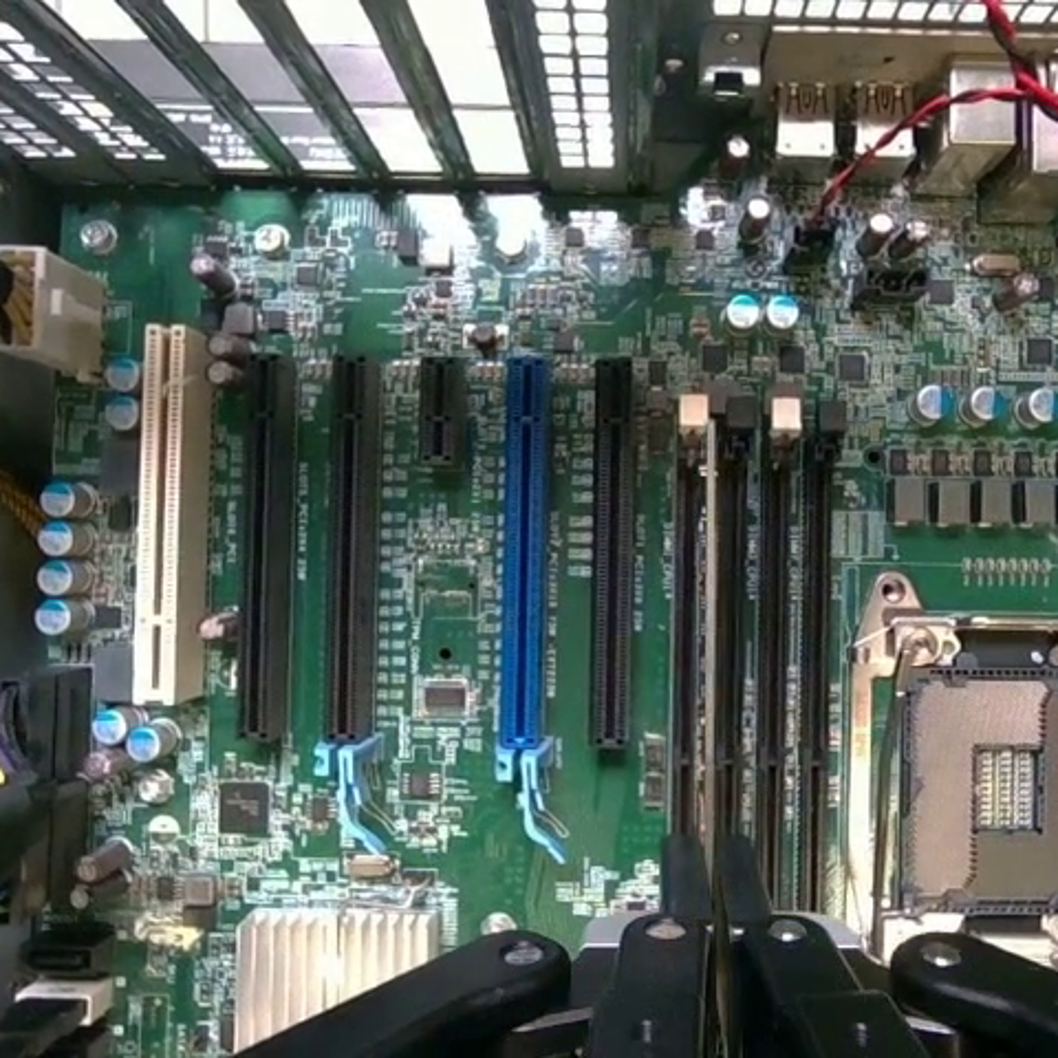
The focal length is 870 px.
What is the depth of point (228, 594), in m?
0.208
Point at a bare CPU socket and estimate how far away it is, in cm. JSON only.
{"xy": [1015, 774], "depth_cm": 20.9}
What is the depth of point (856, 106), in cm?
19.8
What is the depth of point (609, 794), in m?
0.209
